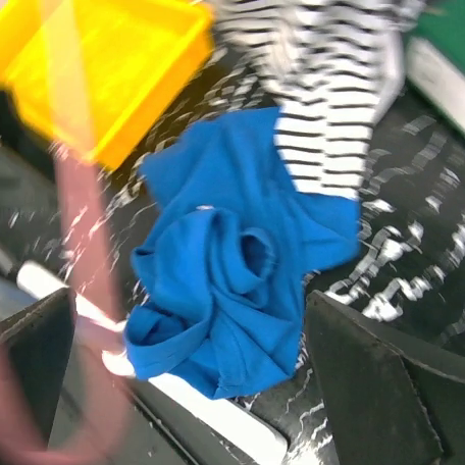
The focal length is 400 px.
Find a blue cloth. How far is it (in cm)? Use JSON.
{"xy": [236, 239], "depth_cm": 37.0}
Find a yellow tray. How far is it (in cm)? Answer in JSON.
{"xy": [143, 50], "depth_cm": 59.4}
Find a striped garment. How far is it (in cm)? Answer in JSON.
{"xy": [320, 53], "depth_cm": 39.0}
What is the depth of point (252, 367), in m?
0.37
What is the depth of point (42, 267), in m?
0.51
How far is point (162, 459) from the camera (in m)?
0.40
